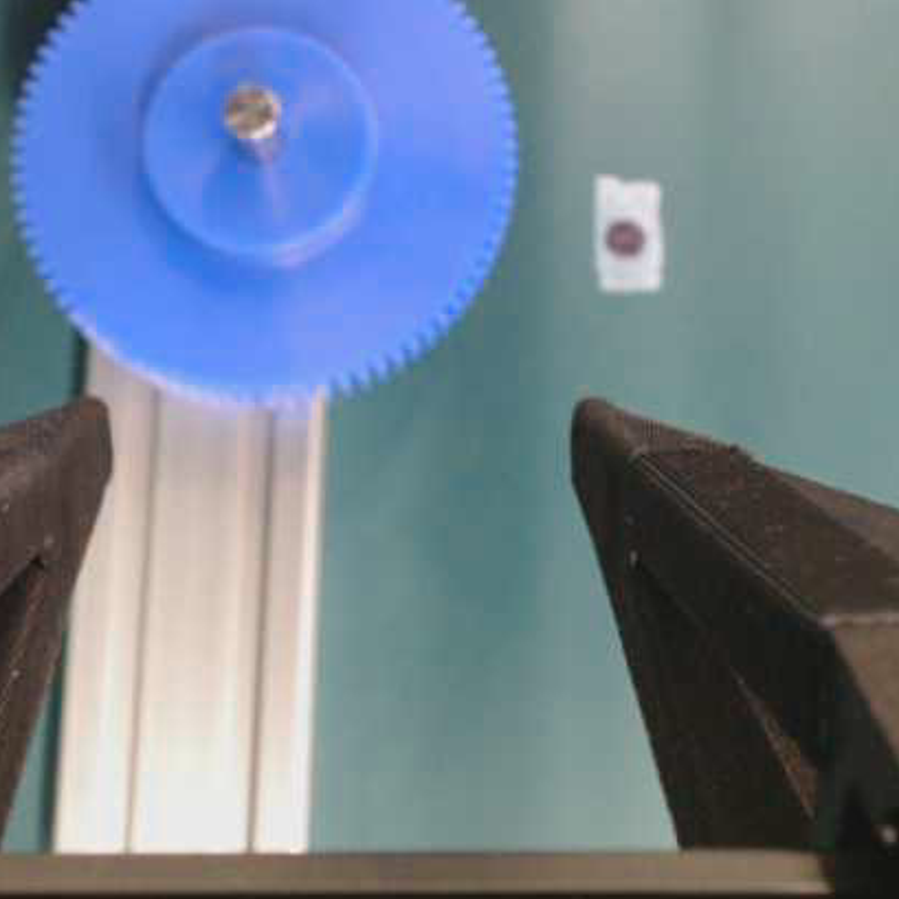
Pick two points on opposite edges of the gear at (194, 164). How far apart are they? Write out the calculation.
True size ~ 12.0 cm
Opposite edges: (16, 164), (515, 164)
Apparent size = 515 - 16 = 499 px
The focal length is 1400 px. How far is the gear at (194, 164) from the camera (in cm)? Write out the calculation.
Depth = focal length * true size / apparent size = 1400 * 12.0 / 499 = 33.7 cm
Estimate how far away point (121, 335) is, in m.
0.333
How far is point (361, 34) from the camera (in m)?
0.339
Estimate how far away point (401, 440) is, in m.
0.368
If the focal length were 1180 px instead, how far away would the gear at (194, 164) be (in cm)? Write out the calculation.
Depth = focal length * true size / apparent size = 1180 * 12.0 / 499 = 28.4 cm
